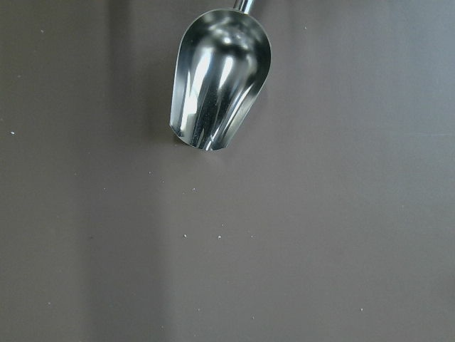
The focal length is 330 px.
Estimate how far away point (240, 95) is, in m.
0.353
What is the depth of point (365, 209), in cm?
39.1
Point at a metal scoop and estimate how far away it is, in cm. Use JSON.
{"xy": [223, 60], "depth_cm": 35.3}
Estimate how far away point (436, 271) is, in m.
0.397
